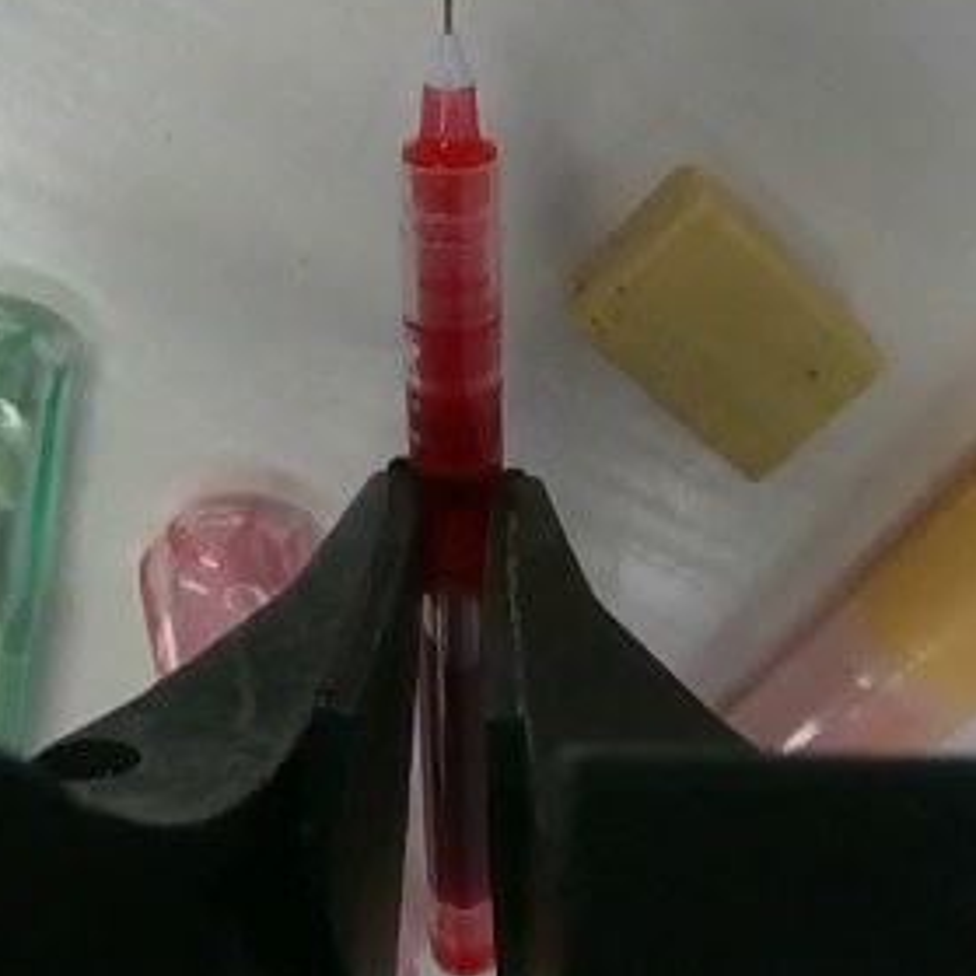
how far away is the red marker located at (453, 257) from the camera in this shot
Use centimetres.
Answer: It's roughly 12.7 cm from the lens.
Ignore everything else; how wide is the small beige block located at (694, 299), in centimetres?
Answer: Around 2.2 cm across.
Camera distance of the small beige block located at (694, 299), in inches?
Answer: The depth is 6.1 in.
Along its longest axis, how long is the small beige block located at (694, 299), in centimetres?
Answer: I'd put the small beige block located at (694, 299) at 3.4 cm.
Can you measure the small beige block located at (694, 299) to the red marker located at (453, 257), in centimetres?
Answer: I get 3.8 cm.
